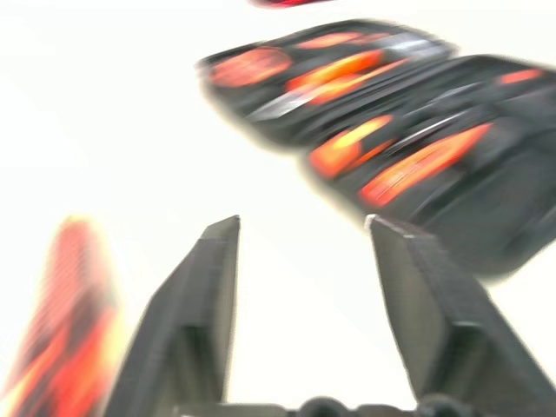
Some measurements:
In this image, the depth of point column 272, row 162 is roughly 22.1 cm.
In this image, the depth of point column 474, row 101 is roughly 25.2 cm.
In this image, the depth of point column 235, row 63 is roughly 30.0 cm.
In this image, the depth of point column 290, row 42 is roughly 32.0 cm.
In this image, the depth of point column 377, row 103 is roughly 24.4 cm.
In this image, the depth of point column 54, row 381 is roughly 12.0 cm.
